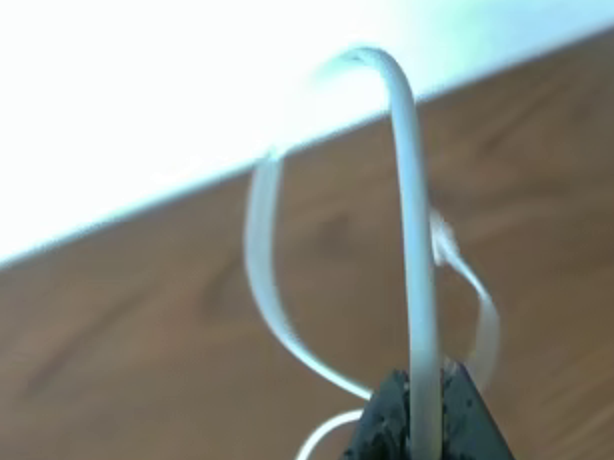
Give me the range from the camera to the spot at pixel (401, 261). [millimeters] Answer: 416 mm
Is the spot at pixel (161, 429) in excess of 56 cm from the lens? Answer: no
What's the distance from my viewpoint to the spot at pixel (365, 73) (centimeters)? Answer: 42.7 cm
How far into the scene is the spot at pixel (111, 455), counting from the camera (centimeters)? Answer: 44.7 cm
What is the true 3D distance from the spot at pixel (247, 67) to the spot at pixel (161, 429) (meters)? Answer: 0.236 m
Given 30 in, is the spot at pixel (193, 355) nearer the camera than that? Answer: yes
